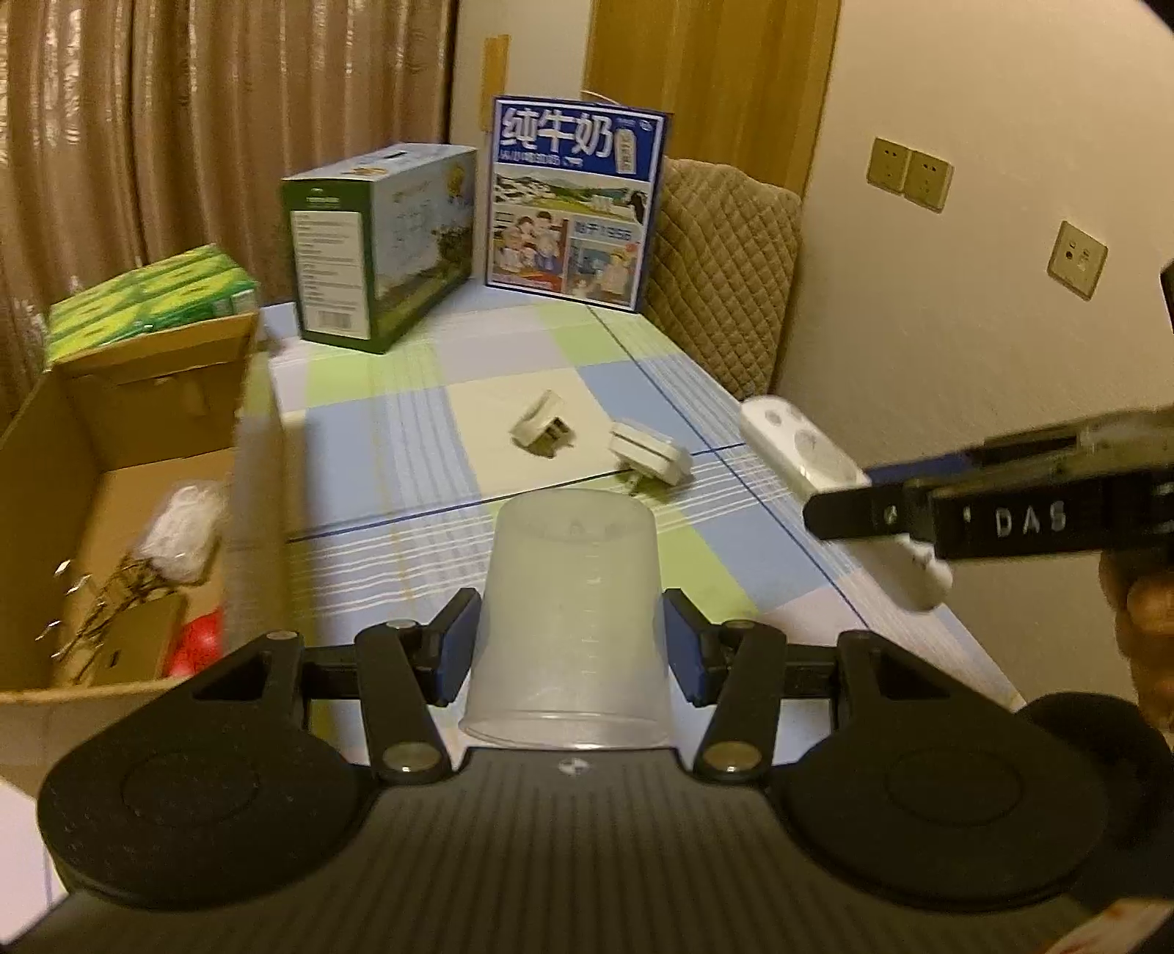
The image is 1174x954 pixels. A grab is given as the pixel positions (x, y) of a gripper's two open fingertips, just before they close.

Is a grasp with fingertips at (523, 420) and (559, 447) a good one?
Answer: Yes

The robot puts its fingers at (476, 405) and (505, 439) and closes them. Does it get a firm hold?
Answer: No

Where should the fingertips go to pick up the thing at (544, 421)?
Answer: [[510, 451], [575, 419]]

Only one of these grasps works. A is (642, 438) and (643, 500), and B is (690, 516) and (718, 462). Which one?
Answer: A

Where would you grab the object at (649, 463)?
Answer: [[602, 440], [695, 482]]

